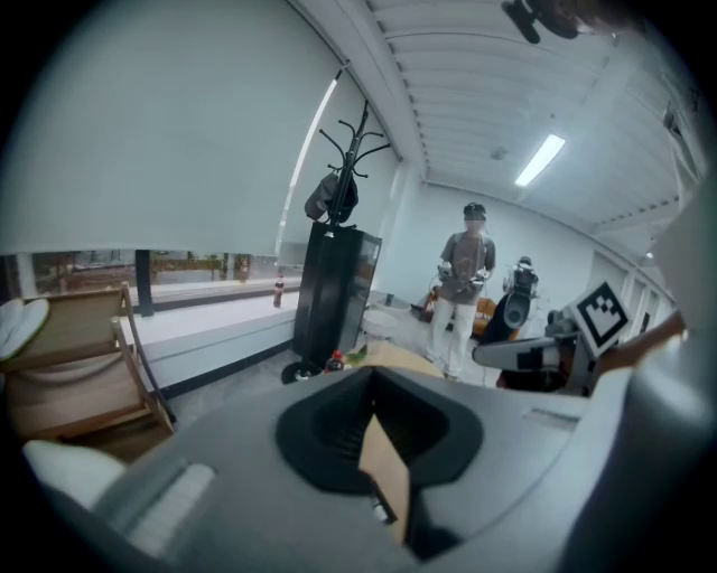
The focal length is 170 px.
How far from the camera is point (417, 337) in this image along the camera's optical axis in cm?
213.1

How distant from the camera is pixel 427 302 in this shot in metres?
2.71

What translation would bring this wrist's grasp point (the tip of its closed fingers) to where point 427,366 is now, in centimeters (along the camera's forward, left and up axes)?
(69.1, -31.5, -38.1)

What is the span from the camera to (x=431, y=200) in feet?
9.78

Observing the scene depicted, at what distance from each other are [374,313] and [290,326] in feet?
3.65

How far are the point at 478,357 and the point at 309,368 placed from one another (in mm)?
1215

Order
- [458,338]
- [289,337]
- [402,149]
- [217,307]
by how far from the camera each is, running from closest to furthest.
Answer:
[217,307], [289,337], [458,338], [402,149]

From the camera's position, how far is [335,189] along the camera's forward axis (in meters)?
0.80

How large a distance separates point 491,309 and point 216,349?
3.62 m

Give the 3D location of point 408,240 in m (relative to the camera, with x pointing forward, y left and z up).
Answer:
(3.231, -0.850, 0.859)

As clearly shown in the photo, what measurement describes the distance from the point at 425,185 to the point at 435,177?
259 millimetres

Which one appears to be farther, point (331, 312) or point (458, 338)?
point (458, 338)

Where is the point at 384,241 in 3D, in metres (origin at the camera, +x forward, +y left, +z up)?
(2.489, -0.294, 0.637)

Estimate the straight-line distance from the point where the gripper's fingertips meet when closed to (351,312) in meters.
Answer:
1.06

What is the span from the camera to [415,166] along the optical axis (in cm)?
239.6

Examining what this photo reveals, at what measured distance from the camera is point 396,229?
254.5 cm

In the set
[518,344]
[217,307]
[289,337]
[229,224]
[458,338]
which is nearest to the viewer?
[518,344]

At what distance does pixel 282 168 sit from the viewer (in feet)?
2.97

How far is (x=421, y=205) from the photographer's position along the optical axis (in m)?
3.06

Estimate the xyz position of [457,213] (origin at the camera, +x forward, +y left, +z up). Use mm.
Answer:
(2813, -1728, 1320)

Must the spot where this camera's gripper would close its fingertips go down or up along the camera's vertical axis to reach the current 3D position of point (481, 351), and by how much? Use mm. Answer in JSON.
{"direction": "down", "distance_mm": 30}

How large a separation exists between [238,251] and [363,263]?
30.81 inches

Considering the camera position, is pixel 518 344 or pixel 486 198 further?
pixel 486 198

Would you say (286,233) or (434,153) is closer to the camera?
(286,233)

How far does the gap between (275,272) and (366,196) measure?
4.343 ft

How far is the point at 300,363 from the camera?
1.09m

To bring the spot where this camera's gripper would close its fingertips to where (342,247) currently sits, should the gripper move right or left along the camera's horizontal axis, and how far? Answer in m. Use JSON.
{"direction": "left", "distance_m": 0.144}
